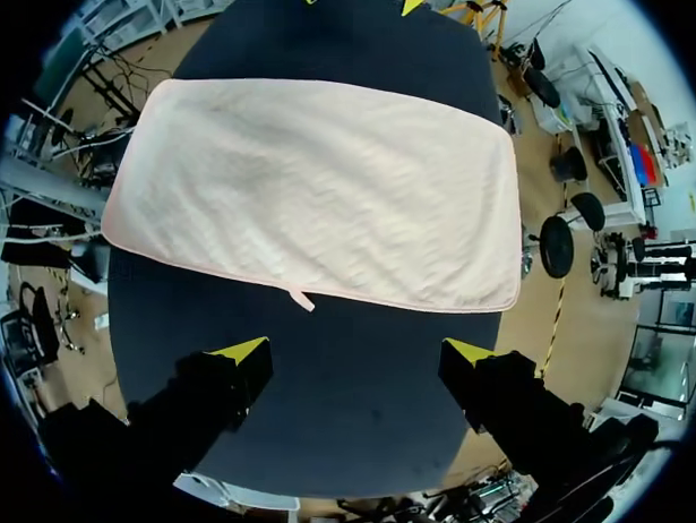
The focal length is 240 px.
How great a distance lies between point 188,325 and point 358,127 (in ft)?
1.24

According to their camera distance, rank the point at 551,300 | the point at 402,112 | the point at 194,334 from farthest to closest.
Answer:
the point at 551,300, the point at 402,112, the point at 194,334

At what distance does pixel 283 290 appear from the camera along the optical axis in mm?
298

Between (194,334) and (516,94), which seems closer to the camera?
(194,334)

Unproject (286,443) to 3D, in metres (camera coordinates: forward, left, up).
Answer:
(0.289, 0.101, -0.287)

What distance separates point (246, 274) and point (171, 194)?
0.596ft

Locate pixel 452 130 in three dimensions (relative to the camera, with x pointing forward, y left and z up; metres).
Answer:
(0.325, -0.170, 0.217)

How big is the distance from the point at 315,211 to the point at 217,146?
18.5 centimetres

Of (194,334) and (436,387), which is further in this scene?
(436,387)

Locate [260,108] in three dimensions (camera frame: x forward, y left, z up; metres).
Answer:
(0.294, 0.136, 0.234)

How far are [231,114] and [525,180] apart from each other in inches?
64.58

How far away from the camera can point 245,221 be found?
292 mm

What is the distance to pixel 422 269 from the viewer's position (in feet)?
1.03

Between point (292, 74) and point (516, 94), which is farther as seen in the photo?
point (516, 94)

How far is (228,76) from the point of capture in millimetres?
292

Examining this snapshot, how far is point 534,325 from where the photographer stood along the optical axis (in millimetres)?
1162

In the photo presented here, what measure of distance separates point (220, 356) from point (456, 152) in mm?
393

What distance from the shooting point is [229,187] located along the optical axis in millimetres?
290

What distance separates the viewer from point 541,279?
3.867ft

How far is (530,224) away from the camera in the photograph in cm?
117.4

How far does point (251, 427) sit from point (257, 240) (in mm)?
287

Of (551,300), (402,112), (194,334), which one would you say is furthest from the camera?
(551,300)

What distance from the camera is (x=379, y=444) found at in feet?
1.00
